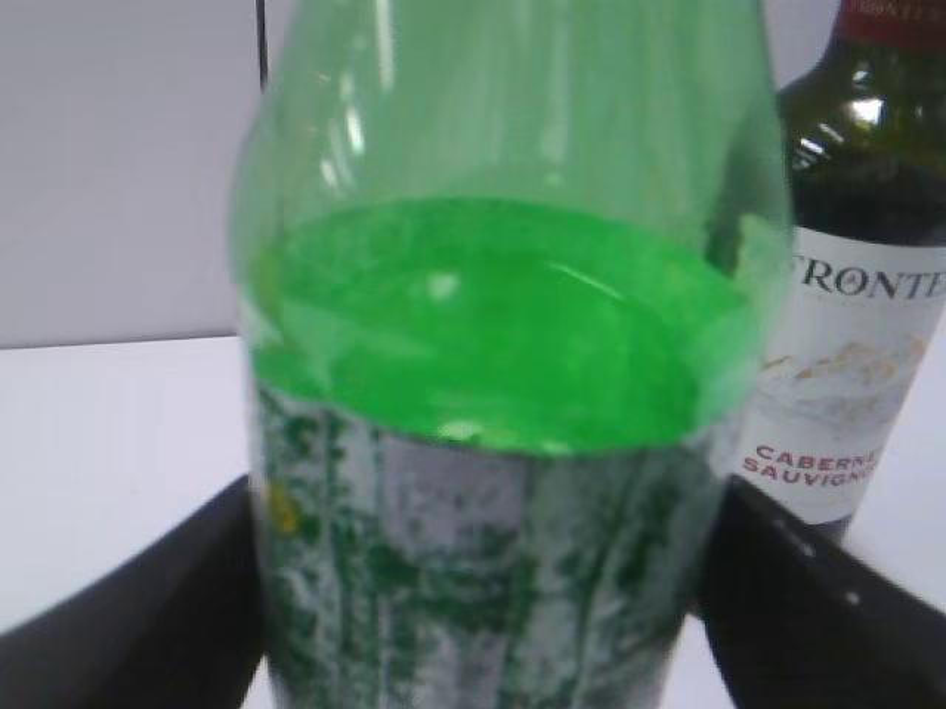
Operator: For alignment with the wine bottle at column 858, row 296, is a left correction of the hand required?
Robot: no
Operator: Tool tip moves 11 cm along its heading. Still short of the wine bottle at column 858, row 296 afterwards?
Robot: no
